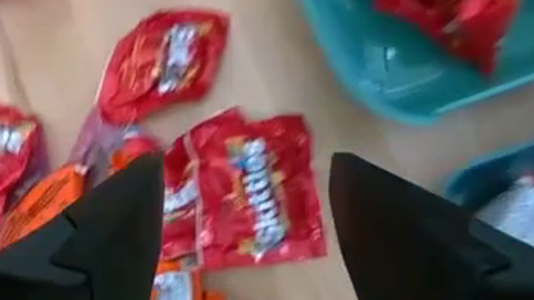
Left or right: which direction should I push the red candy packet @ (164, 63) to close its gap with the photo's centre line?
[A] right
[B] left

[A]

Which side of the frame, right or left, is free of the red candy packet @ (164, 63)?
[A] left
[B] right

[B]

